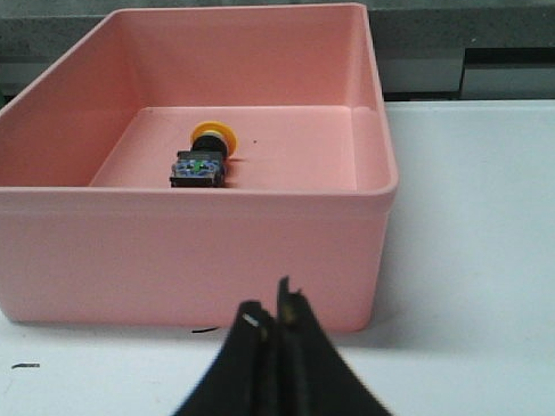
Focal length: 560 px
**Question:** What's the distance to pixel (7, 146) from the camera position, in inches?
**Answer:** About 13.8 inches

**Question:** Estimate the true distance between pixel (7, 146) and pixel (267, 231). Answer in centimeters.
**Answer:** About 18.8 centimeters

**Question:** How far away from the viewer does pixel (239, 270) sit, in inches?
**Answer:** About 11.6 inches

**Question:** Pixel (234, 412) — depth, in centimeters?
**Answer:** About 7.5 centimeters

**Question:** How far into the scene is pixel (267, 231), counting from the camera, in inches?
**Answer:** About 10.9 inches

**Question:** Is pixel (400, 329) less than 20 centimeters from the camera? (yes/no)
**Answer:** No

